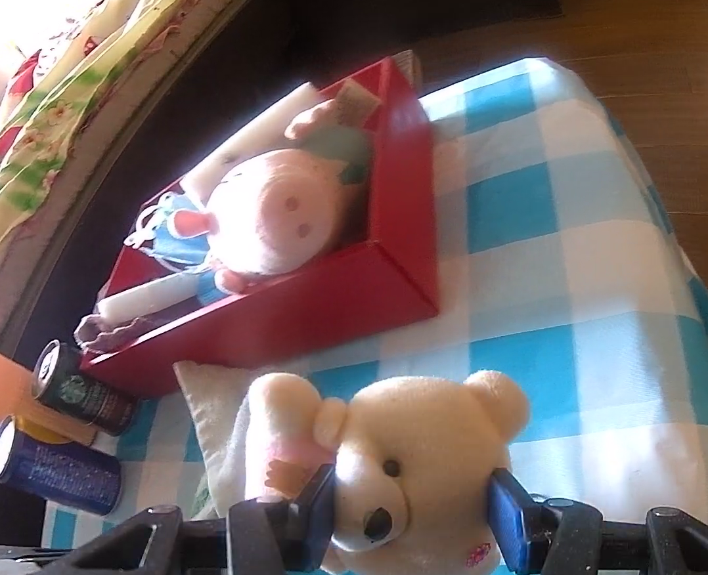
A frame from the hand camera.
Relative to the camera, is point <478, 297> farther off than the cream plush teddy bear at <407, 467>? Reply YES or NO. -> YES
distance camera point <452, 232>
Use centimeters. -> 29.2
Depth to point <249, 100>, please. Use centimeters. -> 93.6
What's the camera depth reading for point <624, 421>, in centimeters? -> 18.2
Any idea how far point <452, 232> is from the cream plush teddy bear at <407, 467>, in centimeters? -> 19.5
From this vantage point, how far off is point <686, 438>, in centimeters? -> 16.4
